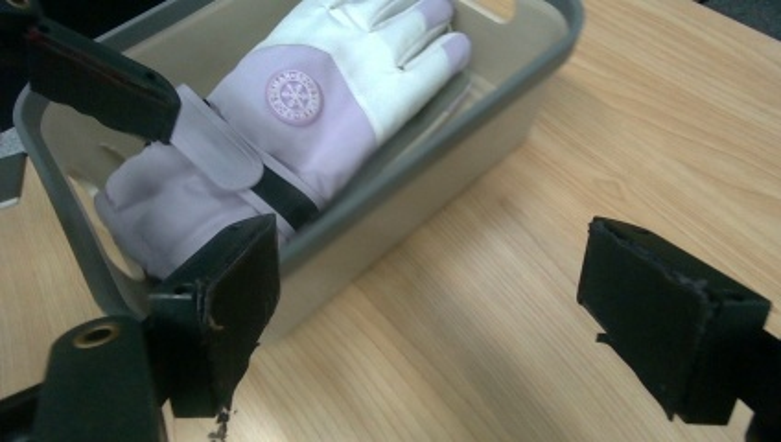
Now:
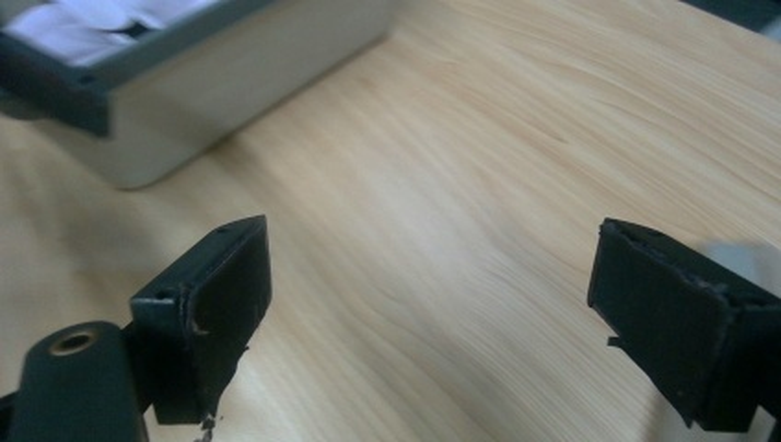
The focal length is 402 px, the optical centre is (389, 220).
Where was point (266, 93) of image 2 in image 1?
[400, 229]
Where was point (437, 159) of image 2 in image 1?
hidden
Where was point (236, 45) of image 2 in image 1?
[388, 202]
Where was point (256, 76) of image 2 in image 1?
[397, 220]
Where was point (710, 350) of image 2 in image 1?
on the gripper
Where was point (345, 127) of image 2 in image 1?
[491, 272]
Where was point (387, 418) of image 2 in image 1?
out of view
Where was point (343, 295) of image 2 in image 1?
out of view
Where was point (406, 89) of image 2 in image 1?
[558, 218]
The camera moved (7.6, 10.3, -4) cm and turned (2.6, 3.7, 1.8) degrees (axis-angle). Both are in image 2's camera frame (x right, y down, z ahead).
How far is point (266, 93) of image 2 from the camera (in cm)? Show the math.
In image 1: (400, 229)
Lens distortion: small
With the camera's turn undone = (400, 229) rotated by (-2.6, -3.7, -1.8) degrees = (375, 247)
Parallax in y = 247 - 93 = 154 px
Pixels from centre = 247 - 220 = 27 px
Depth = (focal length * move down - pixels from centre * move ahead) / parallax = (402 * 10.3 - 27 * (-4)) / 154 = (4140.6 - (-108)) / 154 = 4248.6 / 154 = 27.6 cm
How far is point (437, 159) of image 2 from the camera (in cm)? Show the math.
In image 1: hidden, so can't triangulate
Depth by eye: about 25.8 cm
